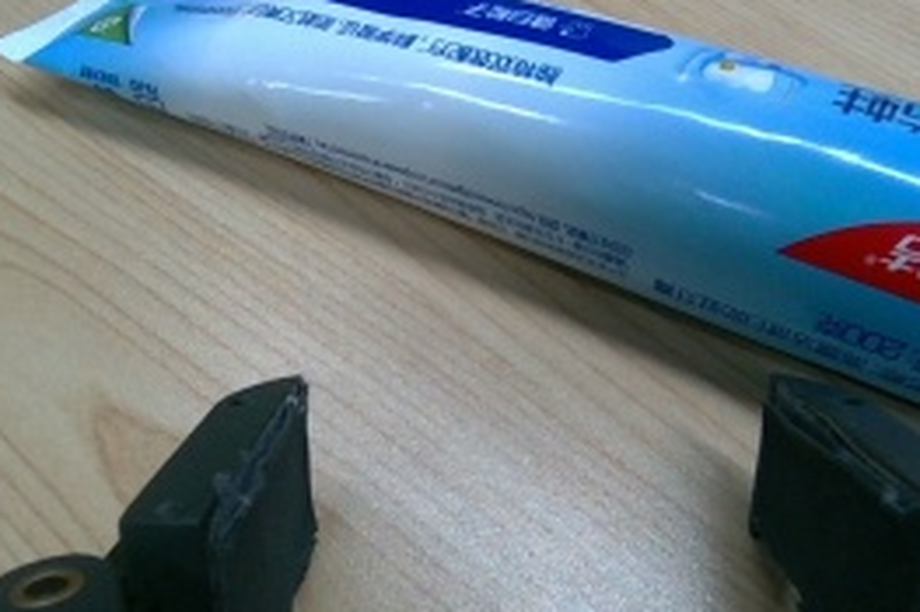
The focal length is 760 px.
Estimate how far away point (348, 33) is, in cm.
12.2
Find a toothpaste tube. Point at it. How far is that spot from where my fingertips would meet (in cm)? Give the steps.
Where the fingertips would meet: at (527, 431), depth ≈ 11.2 cm
Toothpaste tube: at (638, 127), depth ≈ 10.4 cm
Ahead = object depth - fingertip depth = 10.4 - 11.2 = -0.8 cm
Right of the fingertips ≈ 1.5 cm
Down from the fingertips ≈ -4.2 cm
Total distance = √(ahead² + right² + down²) = √((-0.8)² + 1.5² + (-4.2)²) = 4.5 cm
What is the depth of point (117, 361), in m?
0.122
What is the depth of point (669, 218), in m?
0.104
